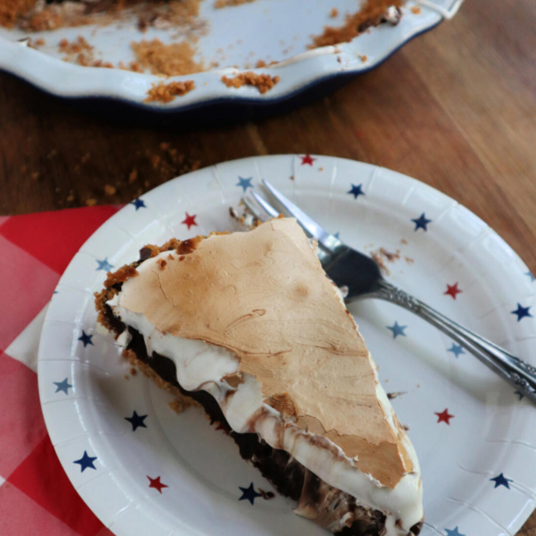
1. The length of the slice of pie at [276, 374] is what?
115mm or so.
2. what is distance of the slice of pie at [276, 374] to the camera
The slice of pie at [276, 374] sits about 247mm away.
